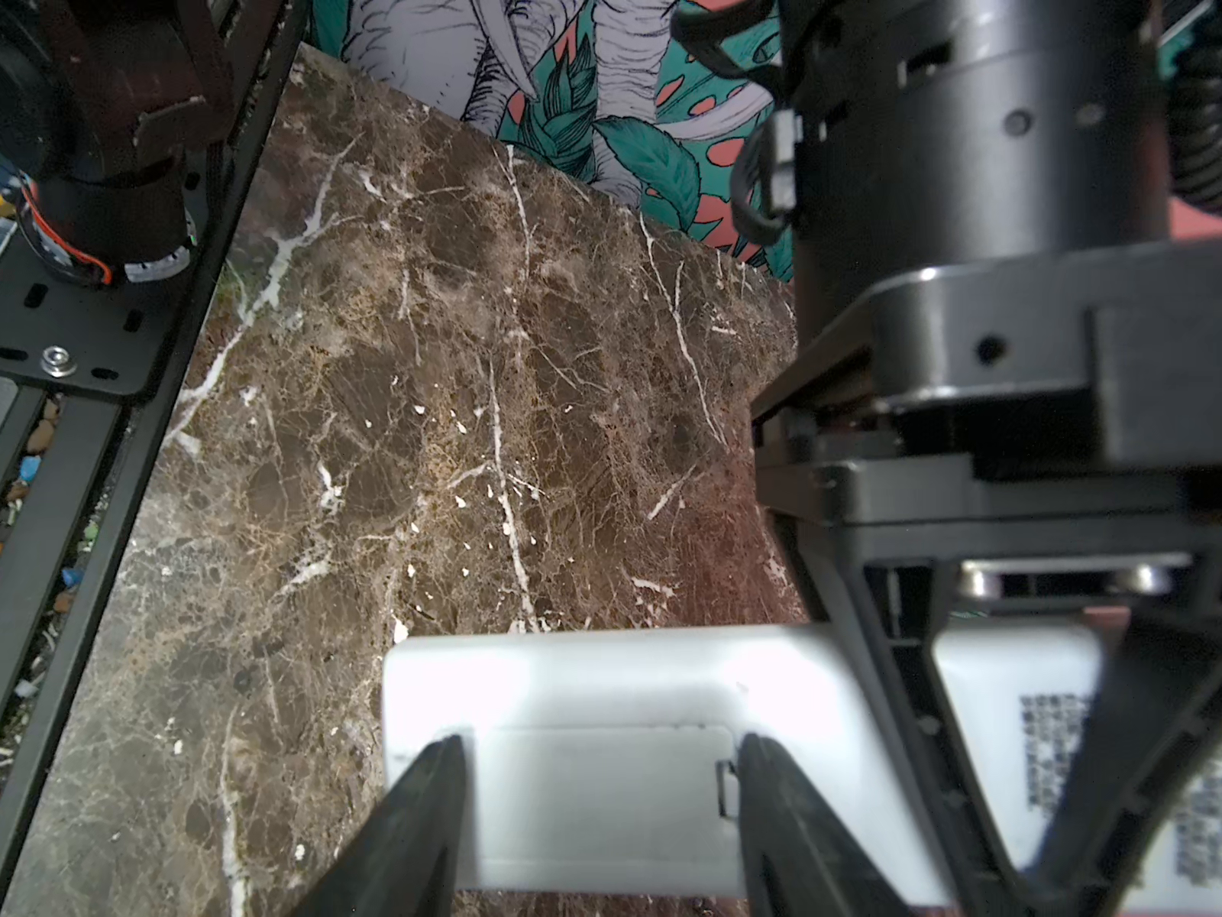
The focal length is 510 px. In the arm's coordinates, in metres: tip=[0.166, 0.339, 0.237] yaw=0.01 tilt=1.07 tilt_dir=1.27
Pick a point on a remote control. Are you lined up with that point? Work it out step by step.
Remote control: pixel (584, 674)
Going straight down, the gripper lands at: (579, 770)
Offset right in the image ≈ -0.001 m
Offset up in the image ≈ 0.016 m
Image right, in the arm's axes = (cos(yaw), sin(yaw)) = (cos(0.01), sin(0.01)) = (1.000, 0.010)
Image up, in the arm's axes = (-sin(yaw), cos(yaw)) = (-0.010, 1.000)
Move = offset right × image right + offset up × image up = -0.001 × (1.000, 0.010) + 0.016 × (-0.010, 1.000) = (-0.001, 0.016) m
Goal = tip + move = (0.166, 0.339) + (-0.001, 0.016) = (0.165, 0.355) m
Length of the move = √((-0.001)² + 0.016²) = 0.016 m
Lined up (within 0.02 m)? 0.016 < 0.02, so yes
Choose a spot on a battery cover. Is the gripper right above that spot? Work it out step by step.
Battery cover: pixel (603, 800)
Going straight down, the gripper lands at: (579, 770)
Offset right in the image ≈ 0.006 m
Offset up in the image ≈ -0.004 m
Image right, in the arm's axes = (cos(yaw), sin(yaw)) = (cos(0.01), sin(0.01)) = (1.000, 0.010)
Image up, in the arm's axes = (-sin(yaw), cos(yaw)) = (-0.010, 1.000)
Move = offset right × image right + offset up × image up = 0.006 × (1.000, 0.010) + (-0.004) × (-0.010, 1.000) = (0.006, -0.004) m
Goal = tip + move = (0.166, 0.339) + (0.006, -0.004) = (0.172, 0.335) m
Length of the move = √(0.006² + (-0.004)²) = 0.007 m
Lined up (within 0.02 m)? 0.007 < 0.02, so yes
